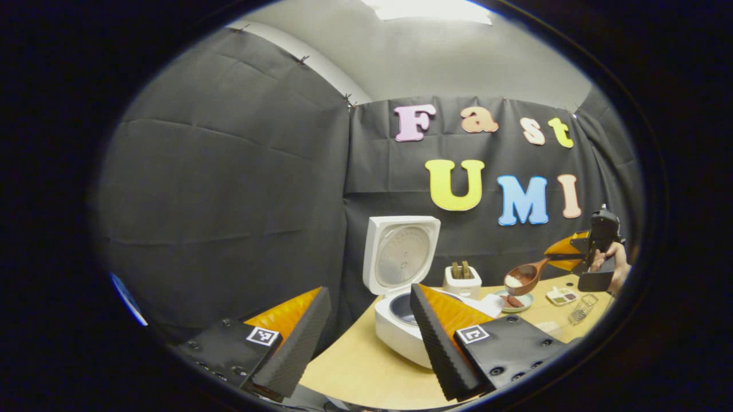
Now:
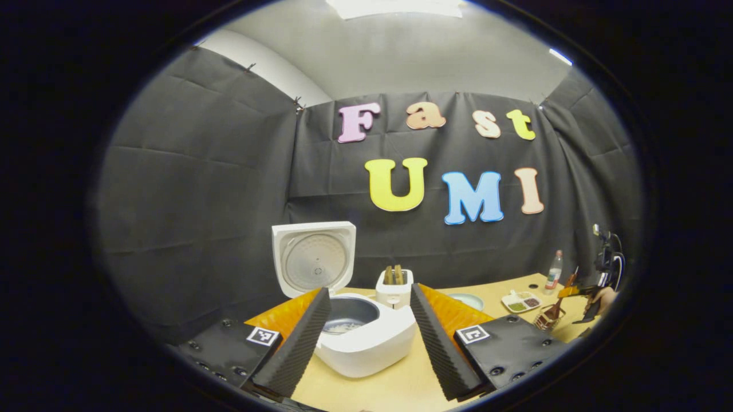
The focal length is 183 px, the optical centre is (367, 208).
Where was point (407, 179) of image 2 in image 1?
[466, 180]
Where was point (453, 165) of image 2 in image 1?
[506, 168]
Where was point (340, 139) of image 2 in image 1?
[398, 138]
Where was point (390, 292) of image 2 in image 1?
[461, 285]
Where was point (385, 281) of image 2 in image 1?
[454, 276]
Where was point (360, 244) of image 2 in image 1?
hidden
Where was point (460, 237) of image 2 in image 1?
[511, 238]
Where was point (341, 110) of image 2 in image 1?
[396, 109]
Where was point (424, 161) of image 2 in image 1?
[481, 164]
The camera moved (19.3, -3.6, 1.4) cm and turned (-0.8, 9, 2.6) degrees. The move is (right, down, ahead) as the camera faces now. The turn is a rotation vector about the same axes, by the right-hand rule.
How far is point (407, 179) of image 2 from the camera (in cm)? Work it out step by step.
Same point in image 1: (466, 180)
Lens distortion: too large to triangulate
Estimated depth ≈ 103.3 cm
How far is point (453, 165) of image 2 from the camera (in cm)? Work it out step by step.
Same point in image 1: (506, 168)
Lens distortion: too large to triangulate
Estimated depth ≈ 97.2 cm
